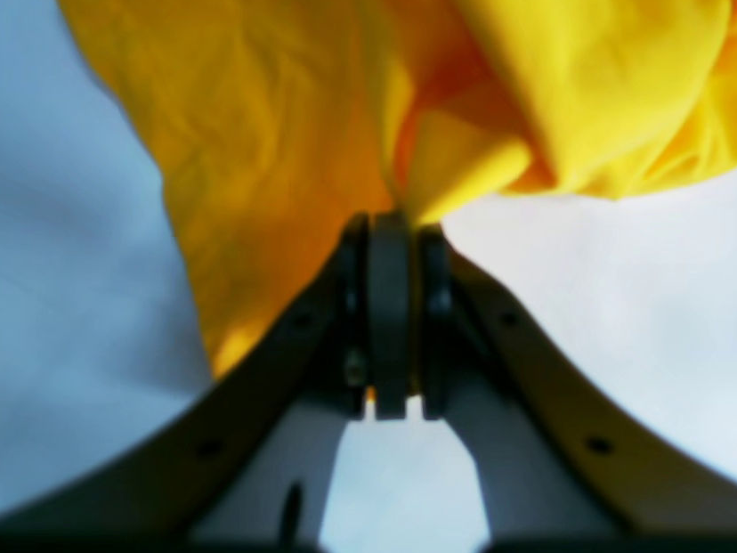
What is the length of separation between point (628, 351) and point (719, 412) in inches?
1.79

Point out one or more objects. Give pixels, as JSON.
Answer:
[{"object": "t-shirt", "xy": [263, 130]}]

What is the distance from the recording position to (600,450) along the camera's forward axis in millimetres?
57

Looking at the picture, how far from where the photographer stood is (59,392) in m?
0.195

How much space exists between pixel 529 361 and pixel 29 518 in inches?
2.45

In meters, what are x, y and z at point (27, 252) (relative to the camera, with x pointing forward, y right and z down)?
(0.188, -0.124, -0.009)

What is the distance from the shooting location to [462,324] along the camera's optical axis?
87 millimetres

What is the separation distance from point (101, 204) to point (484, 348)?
16.0 cm

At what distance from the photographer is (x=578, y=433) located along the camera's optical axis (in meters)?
0.058

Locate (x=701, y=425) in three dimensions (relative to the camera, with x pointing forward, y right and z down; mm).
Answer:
(188, 136, 61)

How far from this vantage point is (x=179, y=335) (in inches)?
7.46

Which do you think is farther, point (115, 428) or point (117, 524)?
point (115, 428)

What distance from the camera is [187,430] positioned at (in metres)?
0.064

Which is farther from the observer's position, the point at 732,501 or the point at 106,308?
the point at 106,308

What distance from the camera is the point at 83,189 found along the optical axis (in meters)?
0.183

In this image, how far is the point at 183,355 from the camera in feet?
0.625

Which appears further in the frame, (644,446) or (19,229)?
(19,229)

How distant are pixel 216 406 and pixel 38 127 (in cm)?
16.3
